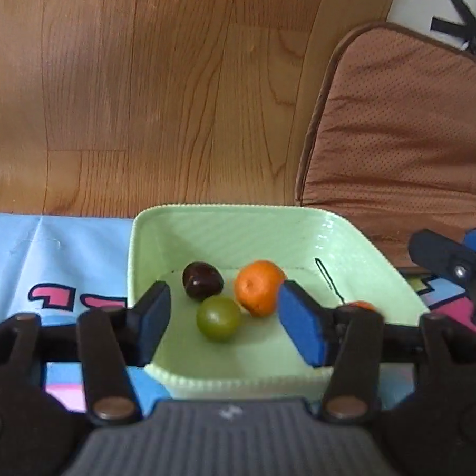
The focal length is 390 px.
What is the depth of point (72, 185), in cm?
39.8
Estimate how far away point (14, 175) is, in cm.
38.0
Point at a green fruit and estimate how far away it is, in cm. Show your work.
Position in the image: (219, 318)
Edges: (202, 302), (235, 334)
Size in the image = sqrt((235 - 202)^2 + (334 - 302)^2) = 46 px
True size: about 3.0 cm
Distance = focal length * true size / size in the image = 390 * 3.0 / 46 = 25.4 cm
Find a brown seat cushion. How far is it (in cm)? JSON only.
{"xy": [410, 132], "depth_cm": 44.2}
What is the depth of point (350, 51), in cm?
38.8
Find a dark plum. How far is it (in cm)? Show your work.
Position in the image: (202, 280)
Edges: (183, 287), (218, 272)
Size in the image = sqrt((218 - 183)^2 + (287 - 272)^2) = 38 px
True size: about 2.7 cm
Distance = focal length * true size / size in the image = 390 * 2.7 / 38 = 27.7 cm
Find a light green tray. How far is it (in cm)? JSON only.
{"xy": [352, 237], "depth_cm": 30.0}
